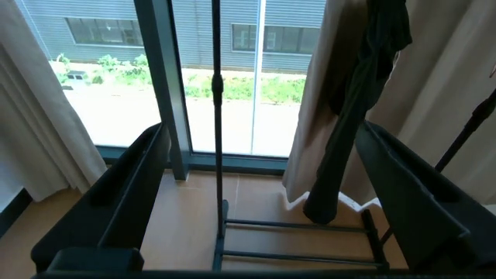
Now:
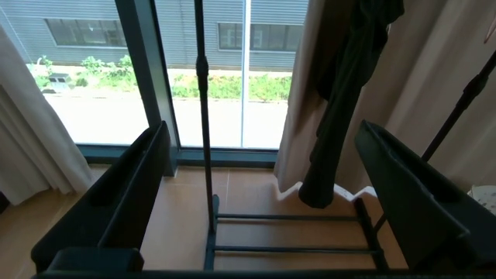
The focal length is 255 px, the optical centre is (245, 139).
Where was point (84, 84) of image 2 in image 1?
[100, 81]
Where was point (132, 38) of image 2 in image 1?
[149, 40]
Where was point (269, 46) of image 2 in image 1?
[282, 48]
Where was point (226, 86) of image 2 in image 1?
[238, 87]
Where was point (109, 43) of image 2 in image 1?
[126, 42]
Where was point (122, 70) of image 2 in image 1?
[136, 69]
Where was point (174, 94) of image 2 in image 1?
[187, 93]
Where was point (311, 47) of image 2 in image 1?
[324, 57]
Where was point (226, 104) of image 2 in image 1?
[238, 105]
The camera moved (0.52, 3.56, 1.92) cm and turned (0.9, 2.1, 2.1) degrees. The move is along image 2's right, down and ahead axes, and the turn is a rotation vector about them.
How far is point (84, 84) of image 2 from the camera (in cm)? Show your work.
In image 1: (100, 81)
Lens distortion: small
Corrected for the turn = (100, 81) rotated by (-0.9, -2.1, -2.1) degrees = (86, 90)
Disparity in y = 90 - 84 = 6 px, too small to triangulate
Depth by eye ≈ 126.9 cm
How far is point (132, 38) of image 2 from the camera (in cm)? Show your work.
In image 1: (149, 40)
Lens distortion: small
Corrected for the turn = (149, 40) rotated by (-0.9, -2.1, -2.1) degrees = (135, 47)
Disparity in y = 47 - 38 = 9 px, too small to triangulate
Depth by eye ≈ 94.2 cm
